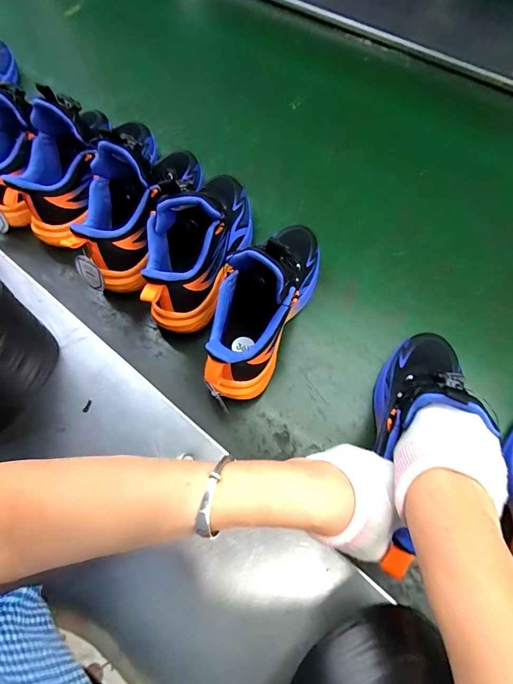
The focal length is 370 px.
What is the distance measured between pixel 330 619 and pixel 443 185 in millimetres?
587

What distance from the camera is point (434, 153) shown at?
2.010ft

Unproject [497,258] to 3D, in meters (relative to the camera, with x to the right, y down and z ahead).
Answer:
(0.318, -0.110, 0.483)

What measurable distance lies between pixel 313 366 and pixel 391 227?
23.3 centimetres

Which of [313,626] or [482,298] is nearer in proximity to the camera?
[313,626]

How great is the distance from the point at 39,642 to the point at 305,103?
77.1cm

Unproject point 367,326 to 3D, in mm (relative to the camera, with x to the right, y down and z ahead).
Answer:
(143, -20, 471)

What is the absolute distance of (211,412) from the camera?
43.2 centimetres

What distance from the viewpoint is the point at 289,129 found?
0.637m

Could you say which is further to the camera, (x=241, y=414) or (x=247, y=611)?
(x=241, y=414)

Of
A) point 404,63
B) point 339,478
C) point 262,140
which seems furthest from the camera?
point 404,63

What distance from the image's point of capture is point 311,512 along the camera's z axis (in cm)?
24.3

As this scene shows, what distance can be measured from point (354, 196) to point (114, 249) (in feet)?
1.111

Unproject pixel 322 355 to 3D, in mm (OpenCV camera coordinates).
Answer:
(82, 17, 456)

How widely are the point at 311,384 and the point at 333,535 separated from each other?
0.206 metres

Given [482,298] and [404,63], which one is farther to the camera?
[404,63]

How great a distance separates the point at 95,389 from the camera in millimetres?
419

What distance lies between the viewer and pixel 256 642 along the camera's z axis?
31.9cm

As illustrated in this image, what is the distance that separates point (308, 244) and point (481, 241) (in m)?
0.243

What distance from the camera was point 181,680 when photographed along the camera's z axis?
0.322 metres

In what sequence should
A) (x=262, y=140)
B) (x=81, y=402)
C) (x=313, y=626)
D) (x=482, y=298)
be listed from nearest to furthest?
1. (x=313, y=626)
2. (x=81, y=402)
3. (x=482, y=298)
4. (x=262, y=140)

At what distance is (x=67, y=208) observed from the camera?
19.63 inches

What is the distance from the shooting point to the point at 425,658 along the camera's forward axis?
23.3cm
